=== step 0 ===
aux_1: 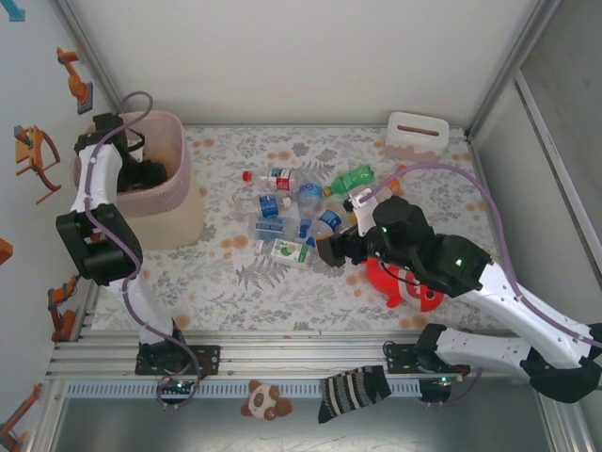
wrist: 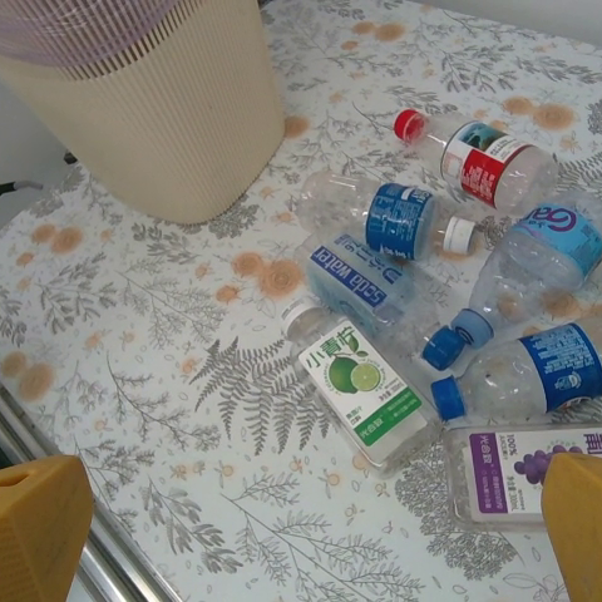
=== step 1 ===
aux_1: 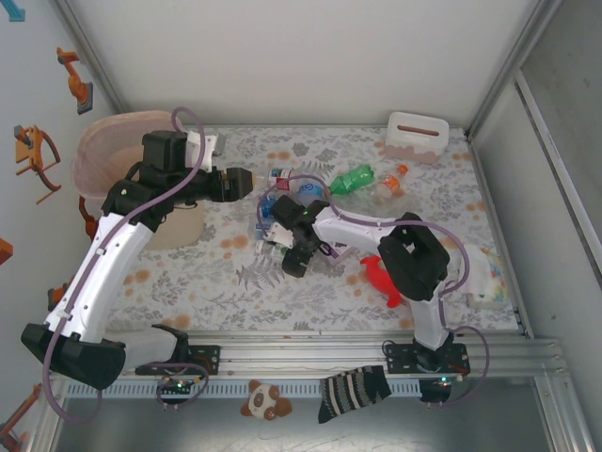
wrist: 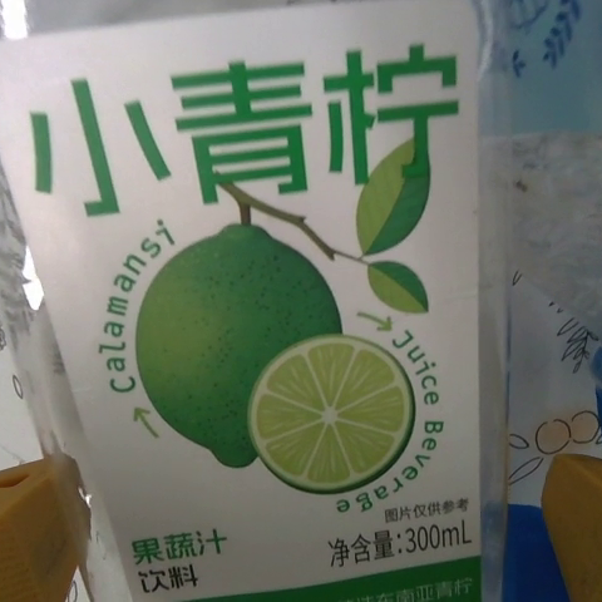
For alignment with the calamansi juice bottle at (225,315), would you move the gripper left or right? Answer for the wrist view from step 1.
left
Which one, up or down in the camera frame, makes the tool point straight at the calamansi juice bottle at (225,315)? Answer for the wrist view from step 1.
up
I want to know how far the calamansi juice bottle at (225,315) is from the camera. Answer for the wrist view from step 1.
5.9cm
